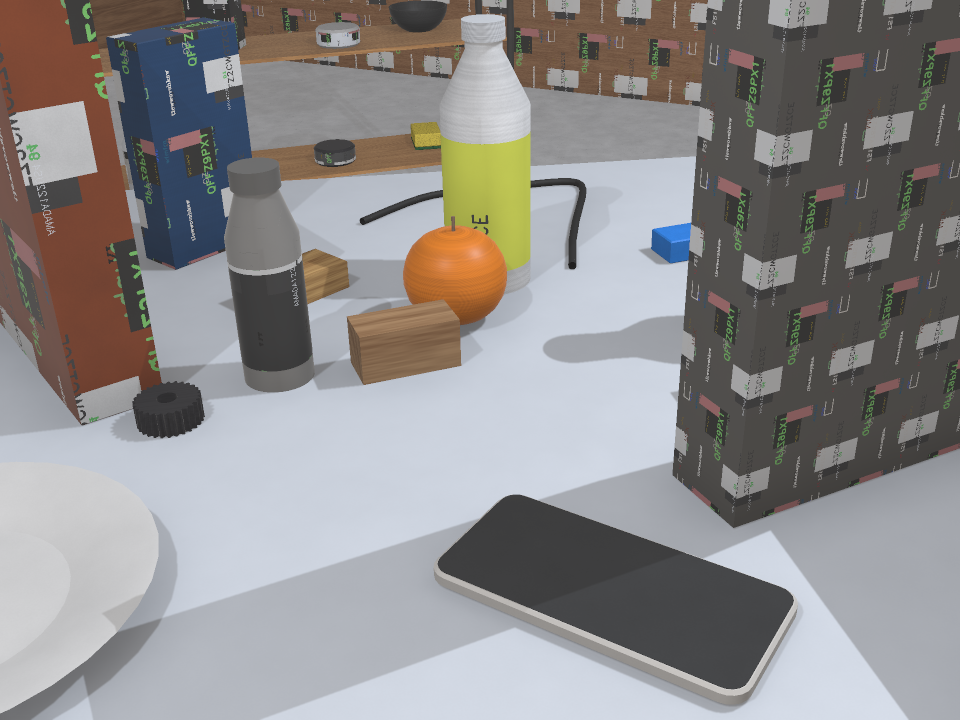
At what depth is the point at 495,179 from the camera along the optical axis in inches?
29.52

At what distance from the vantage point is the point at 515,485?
58.0 cm

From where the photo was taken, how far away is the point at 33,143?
1.857 feet

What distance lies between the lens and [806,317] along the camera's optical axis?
499mm

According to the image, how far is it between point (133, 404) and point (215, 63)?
0.313 m

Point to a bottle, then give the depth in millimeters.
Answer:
[488,146], 738 millimeters

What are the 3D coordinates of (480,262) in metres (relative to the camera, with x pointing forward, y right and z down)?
(0.714, 0.000, -0.065)

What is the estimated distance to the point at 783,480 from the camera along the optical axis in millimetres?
543

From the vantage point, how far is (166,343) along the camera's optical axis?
73.7 cm

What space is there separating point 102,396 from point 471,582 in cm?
27.8

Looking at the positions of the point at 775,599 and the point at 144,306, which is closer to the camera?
the point at 775,599

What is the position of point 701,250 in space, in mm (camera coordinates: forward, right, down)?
(511, 105, -52)

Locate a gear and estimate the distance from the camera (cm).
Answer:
(168, 409), 62.7 cm

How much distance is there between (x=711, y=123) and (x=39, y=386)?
0.454 meters

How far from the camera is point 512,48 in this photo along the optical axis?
2147 mm

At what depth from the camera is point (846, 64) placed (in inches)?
17.53

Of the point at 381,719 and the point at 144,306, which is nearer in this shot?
the point at 381,719

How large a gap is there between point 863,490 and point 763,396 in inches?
4.09

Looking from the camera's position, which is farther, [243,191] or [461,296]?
[461,296]
